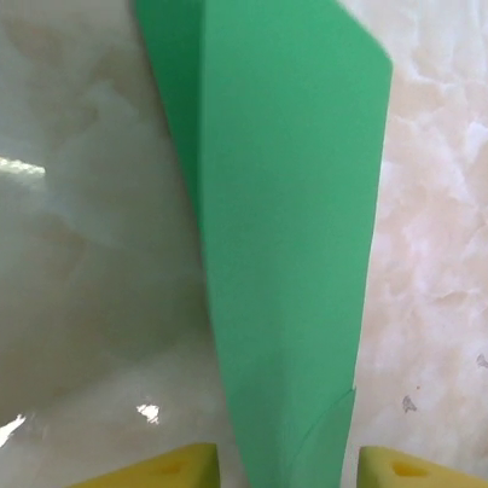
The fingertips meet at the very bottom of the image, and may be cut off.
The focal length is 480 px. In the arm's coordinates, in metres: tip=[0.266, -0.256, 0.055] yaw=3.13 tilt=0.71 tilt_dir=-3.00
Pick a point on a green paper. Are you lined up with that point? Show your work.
Green paper: pixel (289, 89)
Going straight down, the gripper lands at: (182, 379)
Gap right in the picture: about 0.033 m
Gap up in the picture: about 0.071 m
Picture right, in the arm's axes = (cos(yaw), sin(yaw)) = (cos(3.13), sin(3.13)) = (-1.000, 0.012)
Picture up, in the arm's axes = (-sin(yaw), cos(yaw)) = (-0.012, -1.000)
Move = gap right * picture right + gap up * picture up = 0.033 * (-1.000, 0.012) + 0.071 * (-0.012, -1.000) = (-0.034, -0.071) m
Goal = tip + move = (0.266, -0.256) + (-0.034, -0.071) = (0.232, -0.327) m
Length of the move = sqrt((-0.034)^2 + (-0.071)^2) = 0.079 m
Lined up (within 0.02 m)? 0.079 >= 0.02, so no
